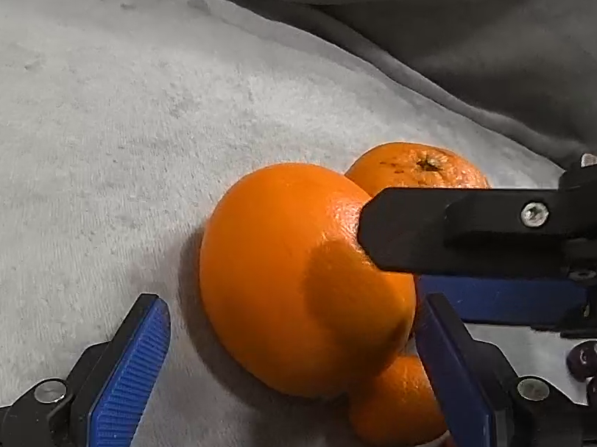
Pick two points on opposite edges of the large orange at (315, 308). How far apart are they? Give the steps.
True size ≈ 6.7 cm
Edges: (244, 176), (355, 382)
Apparent size = √((355 - 244)² + (382 - 176)²) = 234 px
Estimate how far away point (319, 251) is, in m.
0.114
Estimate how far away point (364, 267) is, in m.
0.114
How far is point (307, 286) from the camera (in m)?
0.111
